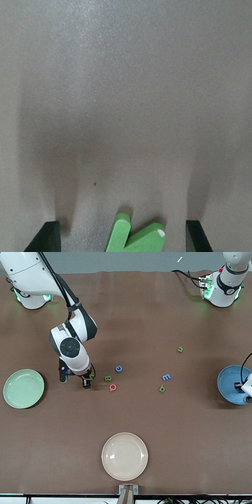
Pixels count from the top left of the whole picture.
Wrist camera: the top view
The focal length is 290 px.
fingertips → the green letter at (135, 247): 12 mm
